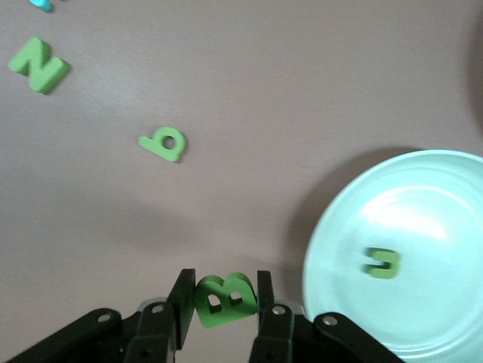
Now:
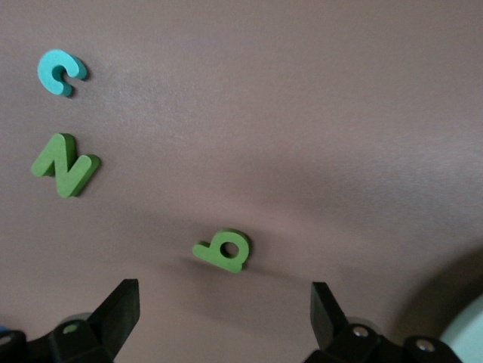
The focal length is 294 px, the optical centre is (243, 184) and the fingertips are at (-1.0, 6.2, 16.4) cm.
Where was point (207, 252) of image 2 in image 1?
[149, 142]
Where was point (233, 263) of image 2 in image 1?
[170, 153]
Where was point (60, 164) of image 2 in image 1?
[35, 63]
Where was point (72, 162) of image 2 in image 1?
[45, 63]
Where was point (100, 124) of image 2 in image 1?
[72, 37]
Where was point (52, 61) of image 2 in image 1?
out of view
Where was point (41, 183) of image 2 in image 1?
[15, 79]
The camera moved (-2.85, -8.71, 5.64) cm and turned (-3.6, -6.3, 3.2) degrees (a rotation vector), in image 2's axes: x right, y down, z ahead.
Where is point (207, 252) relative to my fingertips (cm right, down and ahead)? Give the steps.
Same point in image 1: (149, 142)
Lens distortion: small
Corrected for the turn = (149, 142) rotated by (3.6, 6.3, -3.2) degrees = (180, 129)
Shift in y = 129 - 252 = -123 px
Pixels from centre = 129 - 184 = -55 px
Depth = (focal length × move down - pixels from centre × move ahead) / shift = (294 × (-8.71) - (-55) × 5.64) / (-123) = (-2560.74 - (-310.2)) / (-123) = -2250.54 / (-123) = 18.3 cm
Right of the camera = (x - centre x) × depth / focal length = (207 - 243) × 18.3 / 294 = -2.2 cm
Down from the camera = (y - centre y) × depth / focal length = (252 - 184) × 18.3 / 294 = 4.2 cm
Offset = (right, down, depth) - fingertips = (-2.2, 4.2, 18.3) - (-1.0, 6.2, 16.4) = (-1.2, -2.0, 1.9) cm
Would closing now pinch that exact spot? no
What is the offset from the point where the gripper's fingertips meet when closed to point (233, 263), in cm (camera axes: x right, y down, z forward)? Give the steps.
Same point in image 1: (170, 153)
Lens distortion: small
Corrected for the turn = (170, 153) rotated by (3.6, 6.3, -3.2) degrees = (201, 138)
Shift in y = 138 - 263 = -125 px
Pixels from centre = 138 - 184 = -46 px
Depth = (focal length × move down - pixels from centre × move ahead) / shift = (294 × (-8.71) - (-46) × 5.64) / (-125) = (-2560.74 - (-259.44)) / (-125) = -2301.3 / (-125) = 18.4 cm
Right of the camera = (x - centre x) × depth / focal length = (233 - 243) × 18.4 / 294 = -0.6 cm
Down from the camera = (y - centre y) × depth / focal length = (263 - 184) × 18.4 / 294 = 4.9 cm
Offset = (right, down, depth) - fingertips = (-0.6, 4.9, 18.4) - (-1.0, 6.2, 16.4) = (0.4, -1.3, 2.0) cm
Would closing now pinch that exact spot? no
